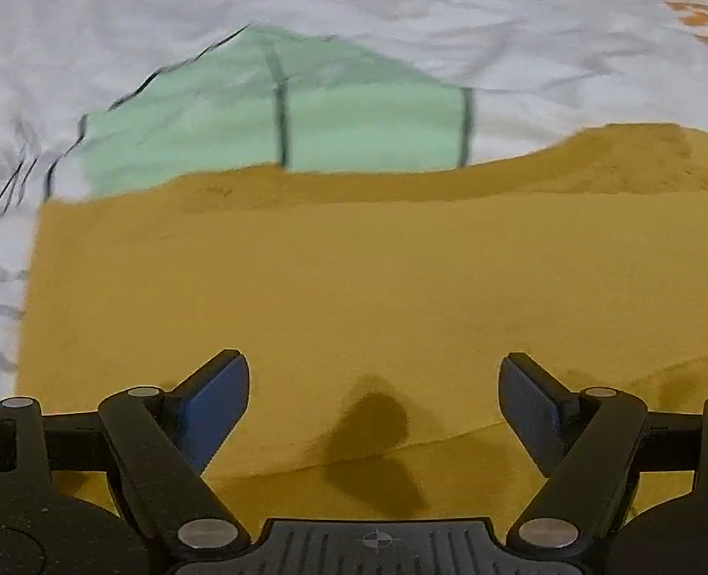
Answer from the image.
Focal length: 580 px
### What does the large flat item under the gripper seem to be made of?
It seems to be made of soft fabric.

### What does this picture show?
It shows an open robot gripper above a mustard-yellow cloth item spread on a patterned white sheet.

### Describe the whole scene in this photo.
A mustard-yellow piece of fabric lies across a white sheet that has a pale green patch and dark lines printed on it. The two dark jaws of a gripper reach in from the bottom of the view, open above the fabric. Part of the yellow fabric near the gripper looks folded, and there are soft shadows on it.

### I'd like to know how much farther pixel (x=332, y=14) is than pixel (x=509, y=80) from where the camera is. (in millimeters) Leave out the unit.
64

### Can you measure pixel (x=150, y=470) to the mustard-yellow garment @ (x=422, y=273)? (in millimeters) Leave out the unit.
173

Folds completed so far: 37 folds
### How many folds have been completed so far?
37 folds have been completed so far.

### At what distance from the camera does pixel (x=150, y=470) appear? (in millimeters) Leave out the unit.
77

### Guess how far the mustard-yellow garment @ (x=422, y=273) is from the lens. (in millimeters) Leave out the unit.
236

